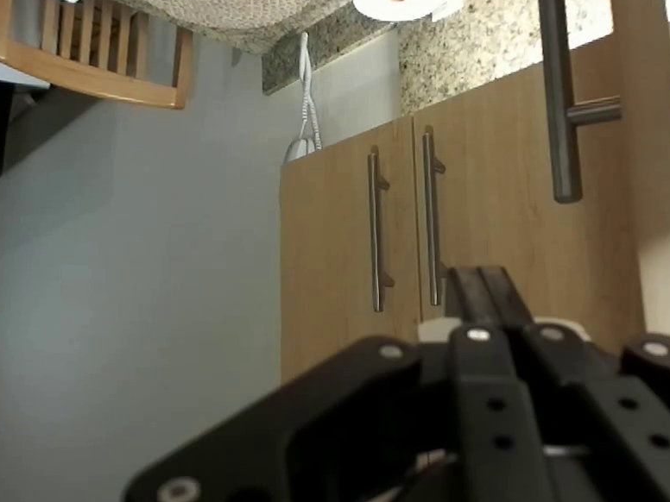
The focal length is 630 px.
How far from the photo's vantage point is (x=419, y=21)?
1136 mm

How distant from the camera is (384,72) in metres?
1.289

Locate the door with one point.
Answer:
[662, 197]

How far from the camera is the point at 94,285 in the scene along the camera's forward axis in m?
2.370

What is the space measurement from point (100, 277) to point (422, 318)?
6.071ft

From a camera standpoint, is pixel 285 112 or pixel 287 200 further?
pixel 285 112

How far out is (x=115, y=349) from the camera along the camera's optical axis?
7.134 ft

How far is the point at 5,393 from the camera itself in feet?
9.590

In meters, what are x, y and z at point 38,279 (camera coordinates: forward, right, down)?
(2.805, -1.274, 0.124)

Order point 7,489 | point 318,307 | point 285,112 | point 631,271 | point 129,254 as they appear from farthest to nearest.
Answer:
point 7,489, point 129,254, point 285,112, point 318,307, point 631,271

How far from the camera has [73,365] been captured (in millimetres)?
2414

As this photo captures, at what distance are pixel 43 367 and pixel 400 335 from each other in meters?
2.267

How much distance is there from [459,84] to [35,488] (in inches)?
92.64

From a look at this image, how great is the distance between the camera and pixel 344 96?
1.386 metres

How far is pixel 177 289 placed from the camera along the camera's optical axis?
1.917 metres

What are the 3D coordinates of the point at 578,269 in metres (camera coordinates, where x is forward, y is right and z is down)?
(0.612, 0.240, 0.018)

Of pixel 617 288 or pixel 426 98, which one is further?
pixel 426 98

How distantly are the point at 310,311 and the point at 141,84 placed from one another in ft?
3.315
